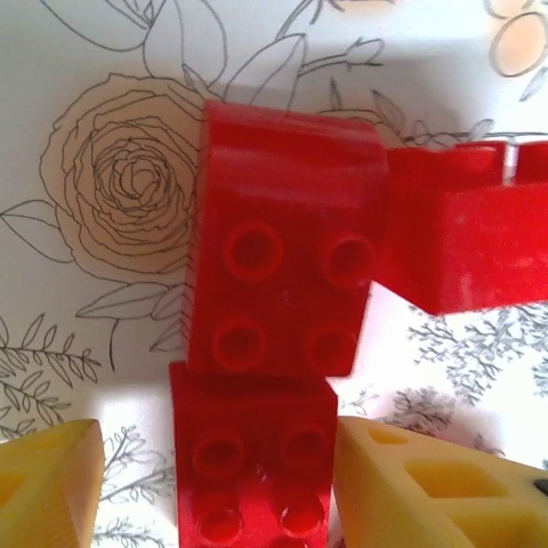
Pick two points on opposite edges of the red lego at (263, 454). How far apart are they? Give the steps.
Physical span ≈ 3.1 cm
Endpoints: (176, 454), (333, 454)
Span in the image = 333 - 176 = 157 px
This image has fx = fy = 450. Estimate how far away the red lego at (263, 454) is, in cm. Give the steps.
Distance from the camera = focal length * physical span / span in the image = 450 * 3.1 / 157 = 8.9 cm
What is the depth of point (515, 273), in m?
0.068
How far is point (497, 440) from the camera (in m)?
0.117
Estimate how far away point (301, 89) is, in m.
0.086
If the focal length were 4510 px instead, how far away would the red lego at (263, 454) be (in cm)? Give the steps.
Distance from the camera = focal length * physical span / span in the image = 4510 * 3.1 / 157 = 89.1 cm
